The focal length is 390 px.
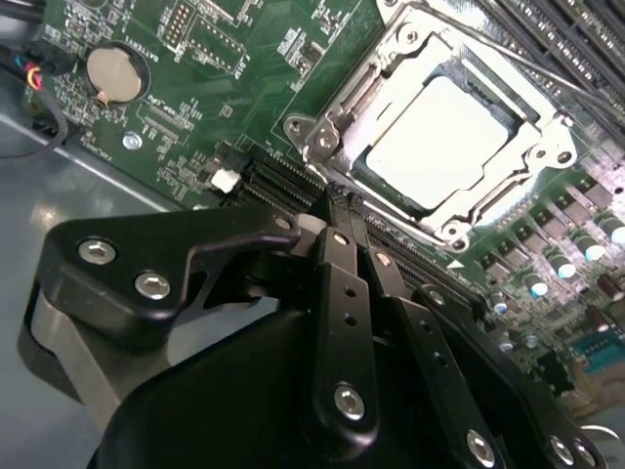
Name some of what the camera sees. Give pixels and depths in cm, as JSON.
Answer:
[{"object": "coin cell battery", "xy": [113, 72], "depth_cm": 14.1}, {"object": "cpu cover", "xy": [386, 92], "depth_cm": 13.9}, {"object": "thin locking lever", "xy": [546, 74], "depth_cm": 13.7}]

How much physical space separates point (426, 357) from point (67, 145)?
16.3cm

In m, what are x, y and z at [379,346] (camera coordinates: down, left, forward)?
(0.026, -0.016, 0.090)

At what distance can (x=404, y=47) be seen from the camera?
0.430 feet

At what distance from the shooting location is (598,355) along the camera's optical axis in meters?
0.206

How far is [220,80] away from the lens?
14.7 centimetres

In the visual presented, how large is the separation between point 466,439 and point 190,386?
4.6 centimetres

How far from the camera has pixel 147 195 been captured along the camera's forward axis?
17.3 cm

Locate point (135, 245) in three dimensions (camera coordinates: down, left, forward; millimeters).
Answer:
(3, 35, 76)

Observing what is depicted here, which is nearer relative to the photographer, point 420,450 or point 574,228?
point 420,450

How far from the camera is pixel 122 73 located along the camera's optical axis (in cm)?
14.1

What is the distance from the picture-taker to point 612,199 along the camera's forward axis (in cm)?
16.3

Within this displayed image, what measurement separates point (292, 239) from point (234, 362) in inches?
1.82

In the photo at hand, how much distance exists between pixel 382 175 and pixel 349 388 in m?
0.105

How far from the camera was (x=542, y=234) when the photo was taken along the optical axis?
0.173 metres

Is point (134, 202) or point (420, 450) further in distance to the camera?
point (134, 202)

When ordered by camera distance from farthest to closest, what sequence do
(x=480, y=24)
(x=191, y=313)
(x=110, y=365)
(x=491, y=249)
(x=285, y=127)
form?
(x=491, y=249) → (x=285, y=127) → (x=480, y=24) → (x=191, y=313) → (x=110, y=365)

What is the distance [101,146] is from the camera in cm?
16.5
